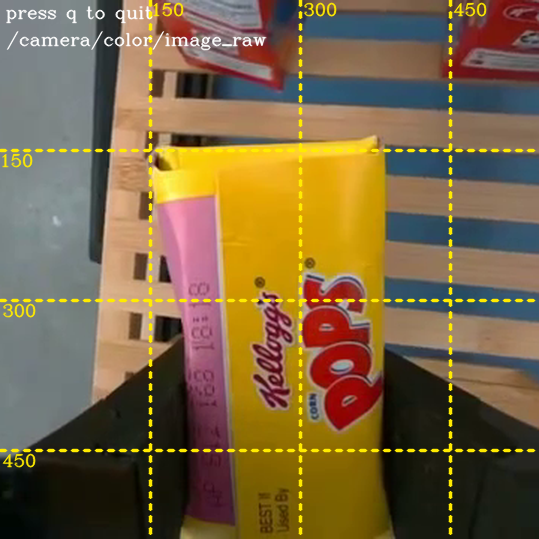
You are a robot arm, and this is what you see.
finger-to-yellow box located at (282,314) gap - 1.3 in.
